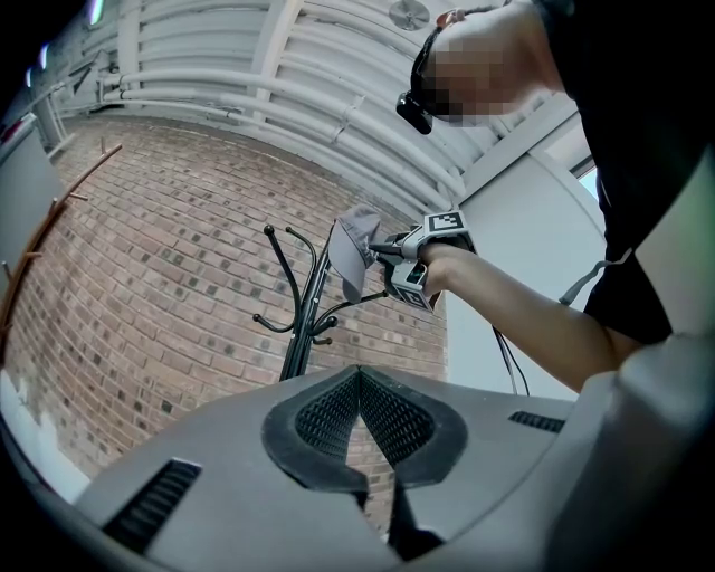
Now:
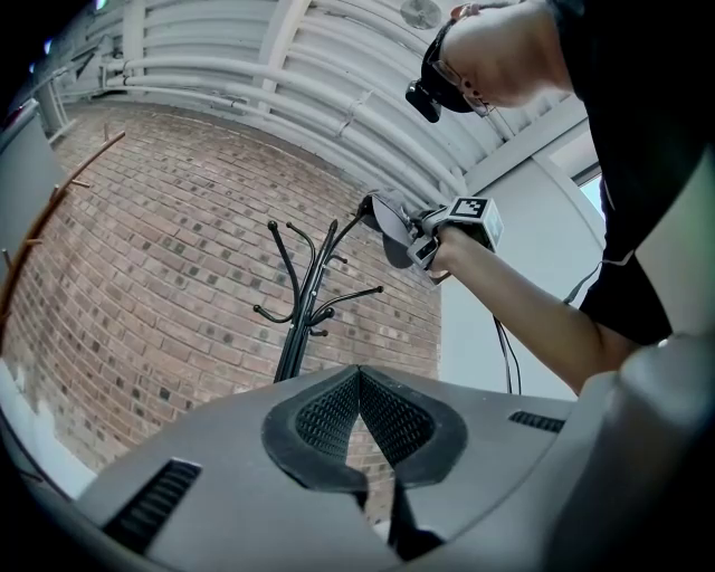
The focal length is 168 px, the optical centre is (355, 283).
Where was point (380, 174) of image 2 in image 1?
[377, 179]
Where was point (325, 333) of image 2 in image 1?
[329, 341]
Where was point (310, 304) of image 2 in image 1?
[311, 312]
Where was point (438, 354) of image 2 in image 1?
[445, 358]
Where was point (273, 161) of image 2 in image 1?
[270, 170]
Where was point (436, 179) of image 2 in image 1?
[434, 180]
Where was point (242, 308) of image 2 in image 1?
[243, 318]
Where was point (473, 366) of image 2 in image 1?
[481, 368]
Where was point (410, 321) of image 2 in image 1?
[415, 325]
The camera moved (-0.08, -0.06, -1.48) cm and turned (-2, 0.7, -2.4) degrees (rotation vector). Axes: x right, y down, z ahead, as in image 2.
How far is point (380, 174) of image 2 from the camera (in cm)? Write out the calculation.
In image 1: (377, 179)
Lens distortion: too large to triangulate
Estimated depth ≈ 112.3 cm
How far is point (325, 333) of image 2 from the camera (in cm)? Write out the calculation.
In image 1: (329, 341)
Lens distortion: small
Corrected for the turn = (329, 341) rotated by (2, -0.7, 2.4) degrees = (325, 333)
Parallax in x = 325 − 325 = 0 px, too small to triangulate
Estimated depth ≈ 51.2 cm
